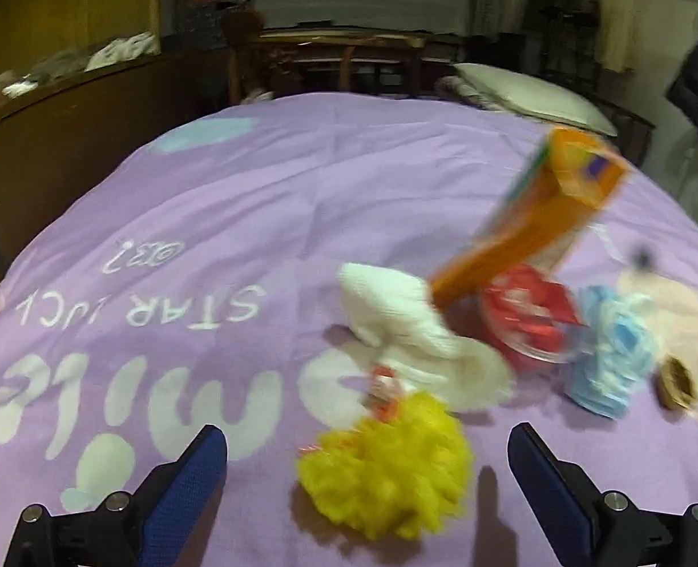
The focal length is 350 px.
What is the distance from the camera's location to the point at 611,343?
0.378 ft

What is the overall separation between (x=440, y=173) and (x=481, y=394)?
0.240 meters

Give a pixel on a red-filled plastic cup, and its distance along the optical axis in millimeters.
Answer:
[531, 316], 137 millimeters

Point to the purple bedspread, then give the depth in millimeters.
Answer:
[194, 226], 233 millimeters

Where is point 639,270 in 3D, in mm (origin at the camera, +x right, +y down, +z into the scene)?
(235, -20, 215)

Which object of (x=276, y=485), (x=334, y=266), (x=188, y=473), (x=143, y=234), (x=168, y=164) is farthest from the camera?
(x=168, y=164)

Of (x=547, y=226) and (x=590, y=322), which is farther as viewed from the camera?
(x=590, y=322)

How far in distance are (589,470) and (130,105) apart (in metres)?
0.841

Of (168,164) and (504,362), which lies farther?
(168,164)

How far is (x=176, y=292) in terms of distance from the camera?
7.26 inches

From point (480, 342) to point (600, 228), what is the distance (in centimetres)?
22.3

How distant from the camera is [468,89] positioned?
1140 mm

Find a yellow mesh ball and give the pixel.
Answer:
(385,477)

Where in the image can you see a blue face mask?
[610,350]

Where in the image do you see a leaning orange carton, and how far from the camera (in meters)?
(533, 221), 0.099 meters

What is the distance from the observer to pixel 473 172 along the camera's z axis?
319 mm

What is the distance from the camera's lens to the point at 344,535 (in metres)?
0.095

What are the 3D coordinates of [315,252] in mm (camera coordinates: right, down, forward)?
(-20, -19, 209)

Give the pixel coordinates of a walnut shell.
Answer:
(679,387)

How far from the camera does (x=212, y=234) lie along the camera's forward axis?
22.4cm

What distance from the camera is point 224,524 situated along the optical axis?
0.314ft

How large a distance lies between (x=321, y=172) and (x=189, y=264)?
0.490 ft

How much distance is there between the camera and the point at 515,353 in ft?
0.415
